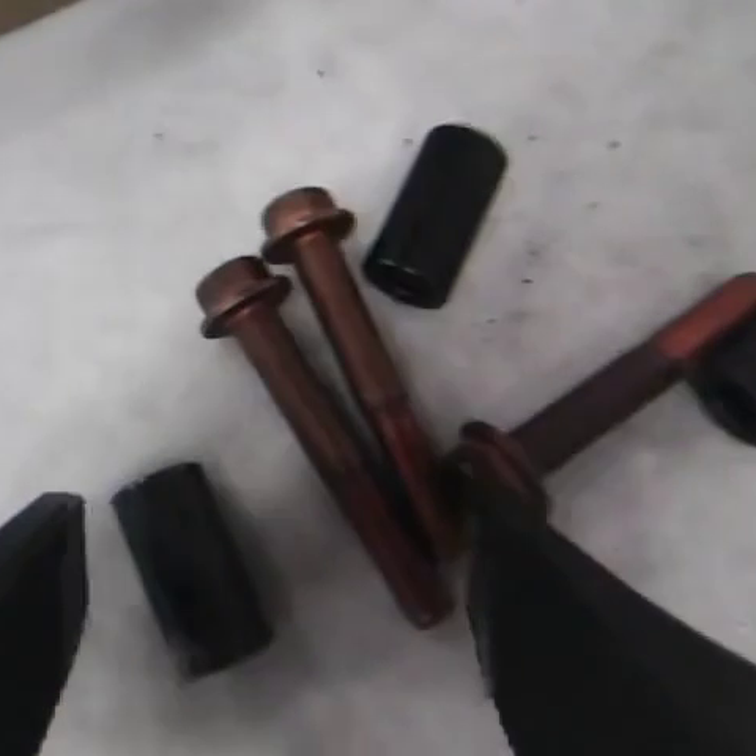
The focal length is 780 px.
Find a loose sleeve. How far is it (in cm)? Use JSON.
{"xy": [191, 567], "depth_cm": 13.4}
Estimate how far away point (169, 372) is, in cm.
15.7
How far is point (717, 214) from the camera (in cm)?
16.1
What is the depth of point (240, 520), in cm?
14.7
